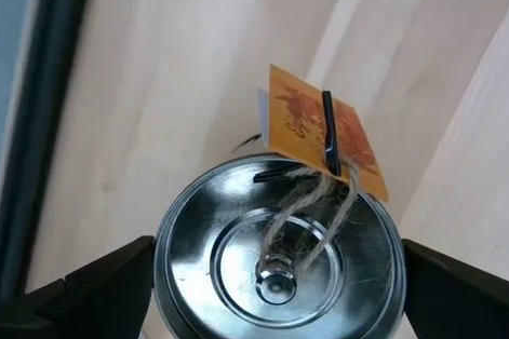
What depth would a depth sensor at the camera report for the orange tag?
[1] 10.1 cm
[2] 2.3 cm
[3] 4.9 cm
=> [1] 10.1 cm
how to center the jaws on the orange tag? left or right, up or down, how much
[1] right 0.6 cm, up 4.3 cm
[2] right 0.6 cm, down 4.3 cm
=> [1] right 0.6 cm, up 4.3 cm
